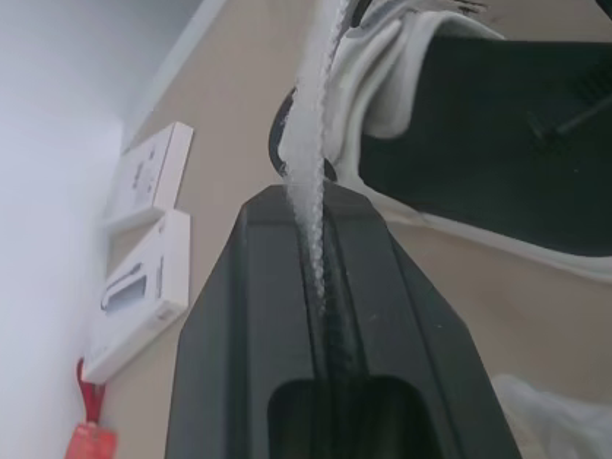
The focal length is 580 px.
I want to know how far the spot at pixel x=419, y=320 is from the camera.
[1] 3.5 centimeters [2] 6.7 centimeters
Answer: [2]
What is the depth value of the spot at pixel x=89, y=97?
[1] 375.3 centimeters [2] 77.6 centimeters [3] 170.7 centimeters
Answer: [2]
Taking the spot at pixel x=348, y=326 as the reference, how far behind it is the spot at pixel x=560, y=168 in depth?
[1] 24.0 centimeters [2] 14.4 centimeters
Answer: [2]
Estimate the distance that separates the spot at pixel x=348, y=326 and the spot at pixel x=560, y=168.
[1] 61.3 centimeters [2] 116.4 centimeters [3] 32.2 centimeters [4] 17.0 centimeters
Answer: [4]
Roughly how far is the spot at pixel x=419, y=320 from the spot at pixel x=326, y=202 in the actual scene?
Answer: 2.1 centimeters.
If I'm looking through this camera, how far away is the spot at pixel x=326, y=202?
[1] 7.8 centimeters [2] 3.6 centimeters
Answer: [1]
